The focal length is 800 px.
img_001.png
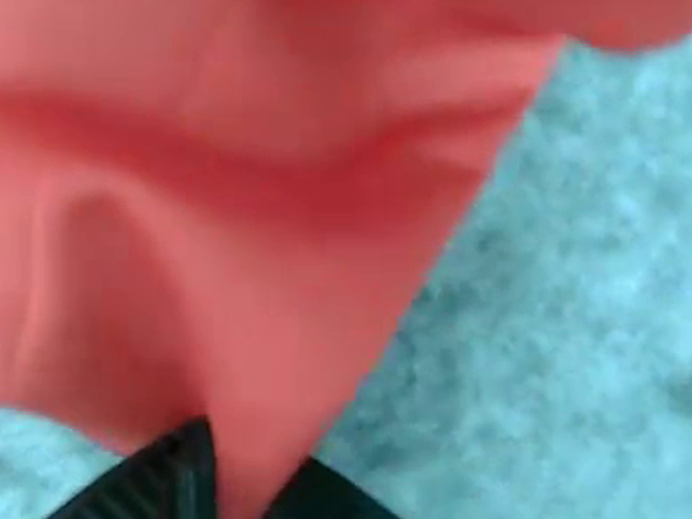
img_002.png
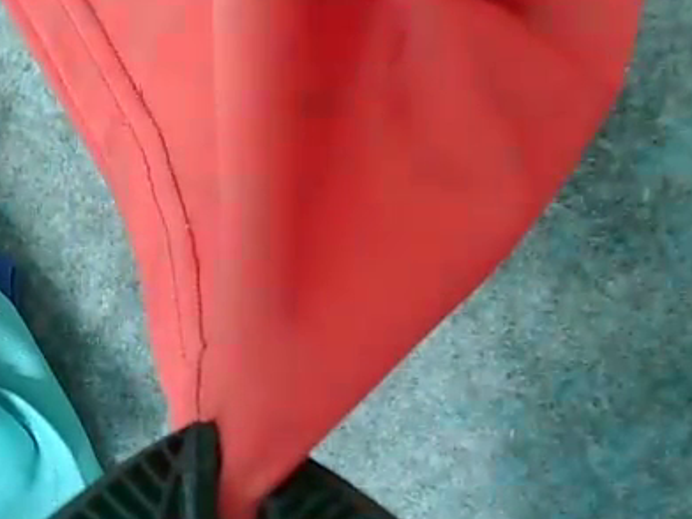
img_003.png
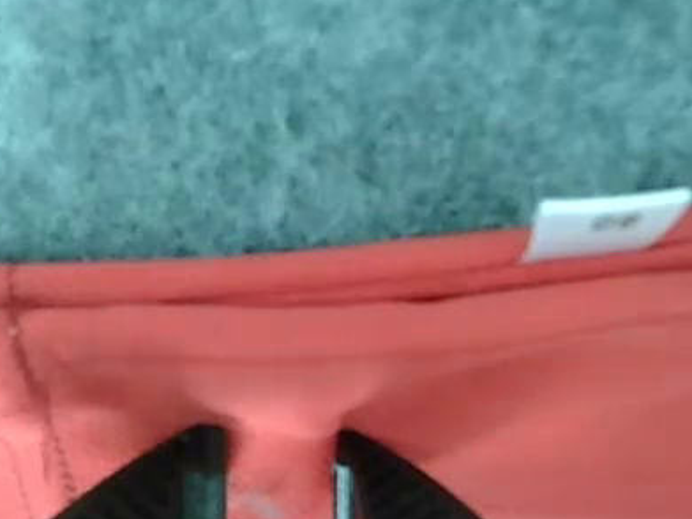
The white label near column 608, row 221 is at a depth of 10.9 cm.
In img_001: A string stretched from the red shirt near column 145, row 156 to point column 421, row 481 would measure 7.3 cm.
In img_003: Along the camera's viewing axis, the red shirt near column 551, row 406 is 12.0 cm out.
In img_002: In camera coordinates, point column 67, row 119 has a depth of 23.9 cm.
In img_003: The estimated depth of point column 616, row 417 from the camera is 12.3 cm.
